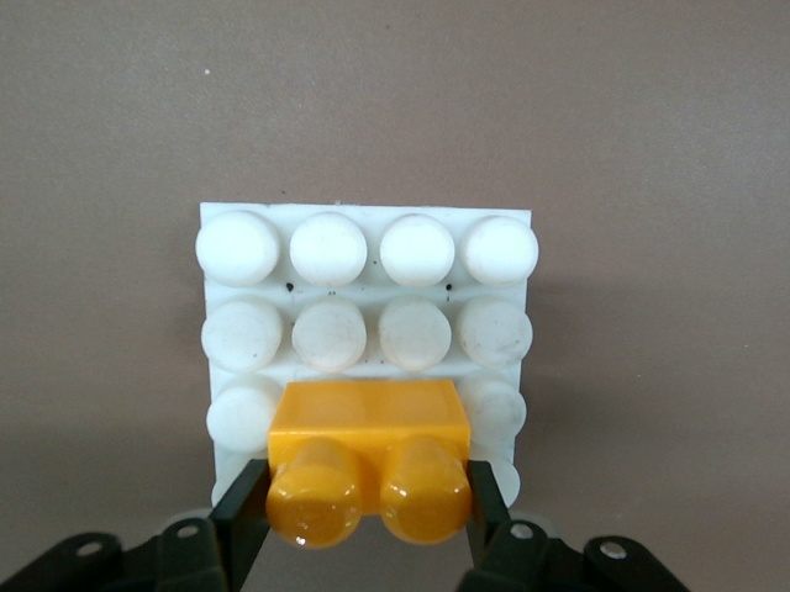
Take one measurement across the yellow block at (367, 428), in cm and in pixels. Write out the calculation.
Real size ≈ 4.6 cm
Endpoints: (367, 381), (368, 513)
Size in pixels = sqrt((368 - 367)^2 + (513 - 381)^2) = 132 px
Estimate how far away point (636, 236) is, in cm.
20.0
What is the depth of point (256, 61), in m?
0.172
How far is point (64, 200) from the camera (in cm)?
17.4
